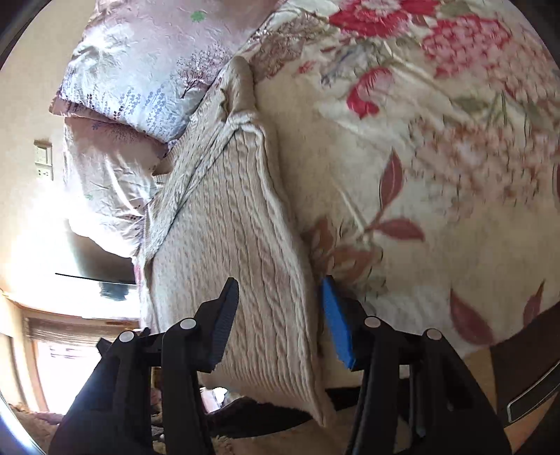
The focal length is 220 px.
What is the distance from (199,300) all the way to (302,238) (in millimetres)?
171

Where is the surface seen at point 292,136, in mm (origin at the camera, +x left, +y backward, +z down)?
(-10, -163, -73)

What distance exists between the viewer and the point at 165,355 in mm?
56

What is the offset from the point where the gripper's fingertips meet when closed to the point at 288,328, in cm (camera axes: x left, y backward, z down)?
(-0.5, -0.6, 3.2)

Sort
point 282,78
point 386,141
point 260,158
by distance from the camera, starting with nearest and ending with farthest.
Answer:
point 386,141 → point 260,158 → point 282,78

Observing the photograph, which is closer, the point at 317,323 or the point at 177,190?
the point at 317,323

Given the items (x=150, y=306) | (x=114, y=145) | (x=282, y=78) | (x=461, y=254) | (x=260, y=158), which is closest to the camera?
(x=461, y=254)

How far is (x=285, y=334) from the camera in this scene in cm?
13.7

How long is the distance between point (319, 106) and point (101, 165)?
1.742ft

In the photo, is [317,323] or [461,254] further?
[317,323]

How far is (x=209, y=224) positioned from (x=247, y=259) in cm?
9.0

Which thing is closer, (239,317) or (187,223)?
(239,317)

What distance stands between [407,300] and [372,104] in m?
0.116

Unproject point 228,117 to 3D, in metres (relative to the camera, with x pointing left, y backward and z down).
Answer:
(0.054, -0.201, -0.114)

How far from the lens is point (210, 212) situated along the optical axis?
0.242m

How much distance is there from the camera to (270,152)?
0.165 metres

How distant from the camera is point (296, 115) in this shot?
0.162m

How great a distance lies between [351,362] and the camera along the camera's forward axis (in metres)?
0.064

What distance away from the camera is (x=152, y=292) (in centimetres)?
44.0

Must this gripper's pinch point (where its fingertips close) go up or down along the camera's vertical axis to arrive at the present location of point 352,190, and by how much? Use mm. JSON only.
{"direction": "up", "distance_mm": 58}

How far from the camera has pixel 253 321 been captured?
6.46 inches

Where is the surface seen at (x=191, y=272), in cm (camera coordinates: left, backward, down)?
(11.8, -26.9, 6.0)

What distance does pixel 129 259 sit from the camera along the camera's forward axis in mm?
1027

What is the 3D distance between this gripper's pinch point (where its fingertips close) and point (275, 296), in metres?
0.024

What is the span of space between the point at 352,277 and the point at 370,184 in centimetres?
5.3

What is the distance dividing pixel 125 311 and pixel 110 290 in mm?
368

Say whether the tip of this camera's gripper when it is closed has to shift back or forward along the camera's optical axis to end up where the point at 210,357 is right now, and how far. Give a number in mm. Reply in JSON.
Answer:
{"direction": "back", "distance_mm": 64}
